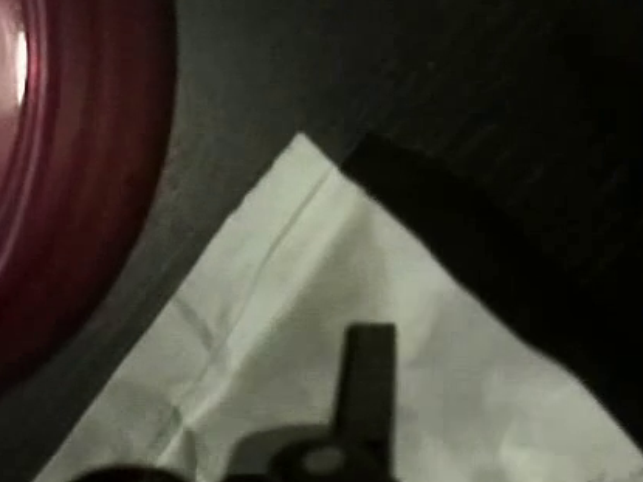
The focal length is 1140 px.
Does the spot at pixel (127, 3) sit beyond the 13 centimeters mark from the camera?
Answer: yes
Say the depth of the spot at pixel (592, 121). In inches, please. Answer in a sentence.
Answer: The spot at pixel (592, 121) has a depth from the camera of 8.4 inches.
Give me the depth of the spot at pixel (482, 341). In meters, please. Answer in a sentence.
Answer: From where the picture was taken, the spot at pixel (482, 341) is about 0.211 meters away.
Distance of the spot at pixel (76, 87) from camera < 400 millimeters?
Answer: yes
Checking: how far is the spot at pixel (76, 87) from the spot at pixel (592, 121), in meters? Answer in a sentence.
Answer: Taking depth into account, the spot at pixel (76, 87) and the spot at pixel (592, 121) are 0.100 meters apart.
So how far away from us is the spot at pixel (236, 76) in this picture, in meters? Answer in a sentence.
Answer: The spot at pixel (236, 76) lies at roughly 0.233 meters from the camera.
